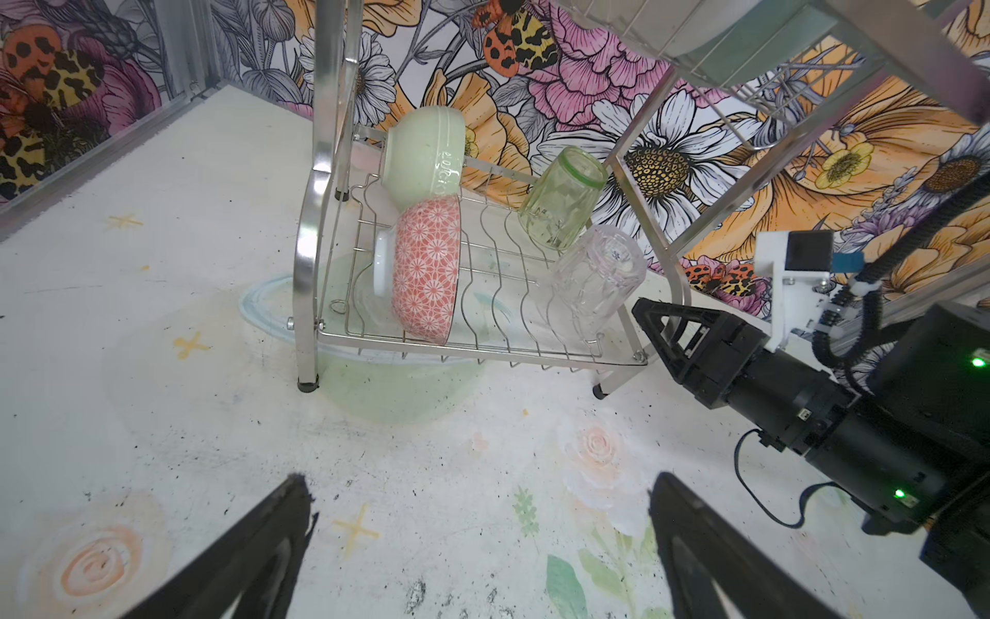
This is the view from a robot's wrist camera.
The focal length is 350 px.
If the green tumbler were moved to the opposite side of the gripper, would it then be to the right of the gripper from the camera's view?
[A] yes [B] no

B

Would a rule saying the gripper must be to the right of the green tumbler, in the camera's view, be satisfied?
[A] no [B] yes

A

